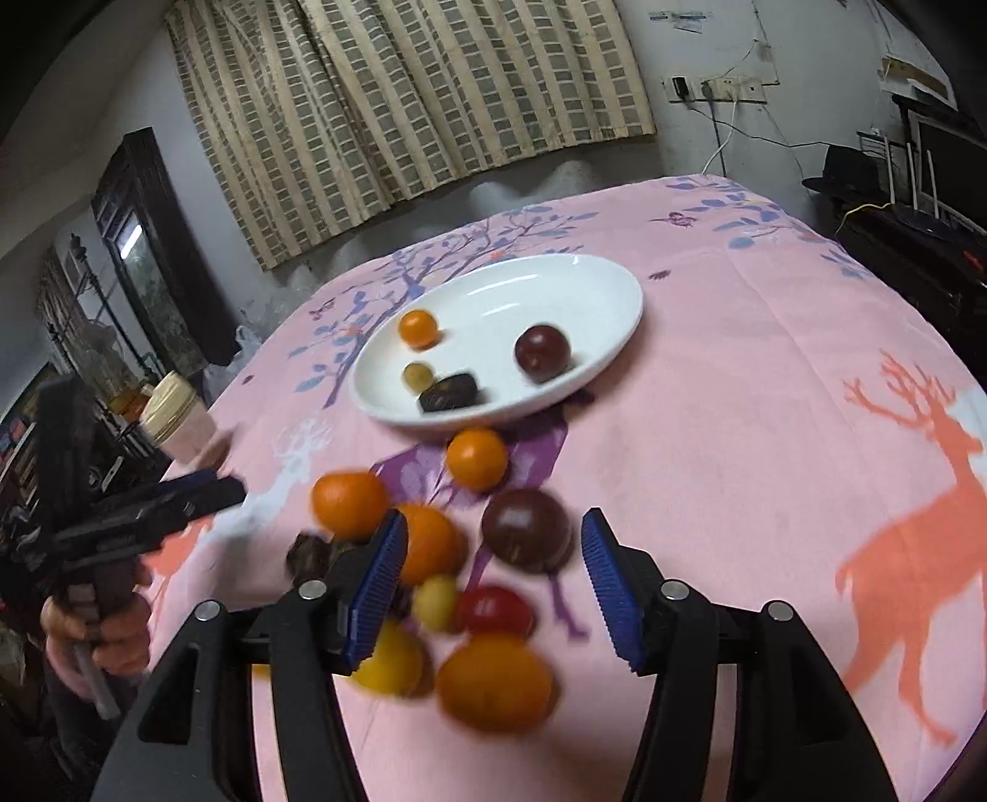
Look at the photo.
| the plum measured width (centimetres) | 4.4 |
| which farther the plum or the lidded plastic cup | lidded plastic cup |
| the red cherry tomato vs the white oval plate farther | white oval plate |
